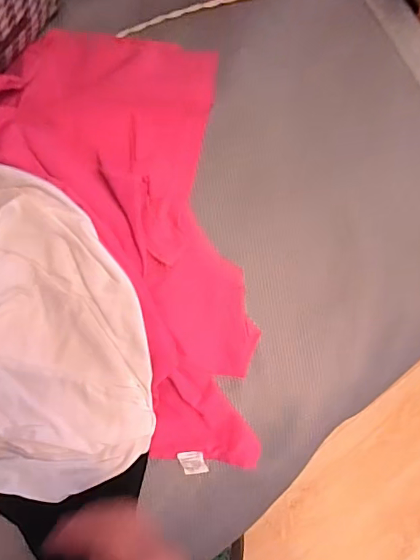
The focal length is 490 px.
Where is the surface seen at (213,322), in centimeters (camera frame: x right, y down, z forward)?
(0.2, 5.2, 57.1)

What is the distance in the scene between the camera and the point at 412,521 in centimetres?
97.6

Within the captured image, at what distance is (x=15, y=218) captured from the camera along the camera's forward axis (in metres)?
0.50

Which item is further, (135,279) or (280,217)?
(280,217)

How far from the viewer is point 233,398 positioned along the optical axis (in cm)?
59.6

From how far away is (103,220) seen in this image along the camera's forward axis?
542 mm

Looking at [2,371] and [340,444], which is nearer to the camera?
[2,371]

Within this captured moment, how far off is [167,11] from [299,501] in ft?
2.79

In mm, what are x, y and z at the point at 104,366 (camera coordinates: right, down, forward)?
(-121, 100, 538)

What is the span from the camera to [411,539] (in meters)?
0.97

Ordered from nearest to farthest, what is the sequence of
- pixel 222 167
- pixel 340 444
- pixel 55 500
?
pixel 55 500 < pixel 222 167 < pixel 340 444

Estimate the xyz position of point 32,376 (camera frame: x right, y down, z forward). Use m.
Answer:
(-0.200, 0.110, 0.521)

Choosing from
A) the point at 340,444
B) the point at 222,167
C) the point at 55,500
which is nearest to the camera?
the point at 55,500

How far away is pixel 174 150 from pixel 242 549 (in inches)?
29.74

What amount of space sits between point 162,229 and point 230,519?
0.39m

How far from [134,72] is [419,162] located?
1.152ft

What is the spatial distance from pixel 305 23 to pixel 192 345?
1.278ft

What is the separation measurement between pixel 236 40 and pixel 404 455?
817mm

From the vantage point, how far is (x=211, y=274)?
57.2 centimetres

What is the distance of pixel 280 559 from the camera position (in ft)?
3.01

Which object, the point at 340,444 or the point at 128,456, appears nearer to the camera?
the point at 128,456

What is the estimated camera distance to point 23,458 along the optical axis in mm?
487

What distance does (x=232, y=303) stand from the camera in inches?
22.68
